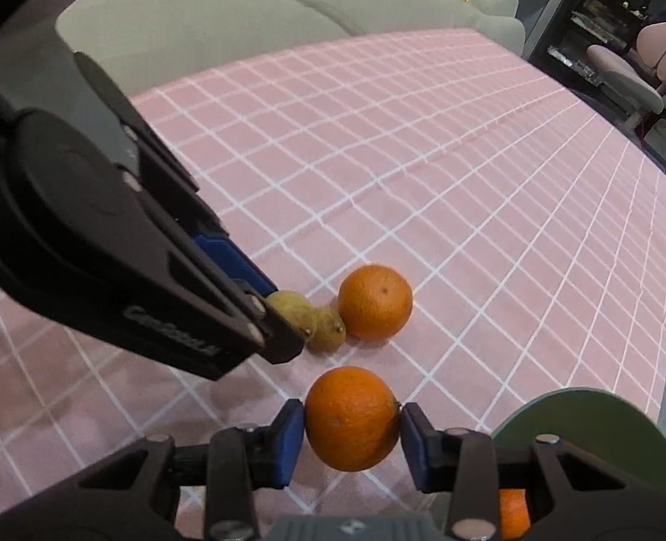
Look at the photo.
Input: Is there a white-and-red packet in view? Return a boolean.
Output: false
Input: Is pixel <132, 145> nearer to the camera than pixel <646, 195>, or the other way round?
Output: pixel <132, 145>
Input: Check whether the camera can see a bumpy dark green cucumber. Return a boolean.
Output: false
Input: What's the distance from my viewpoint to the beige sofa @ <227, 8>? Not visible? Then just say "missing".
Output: approx. 22 inches
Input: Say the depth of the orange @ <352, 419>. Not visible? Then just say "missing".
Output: approx. 5 inches
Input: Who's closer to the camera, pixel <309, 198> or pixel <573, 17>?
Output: pixel <309, 198>
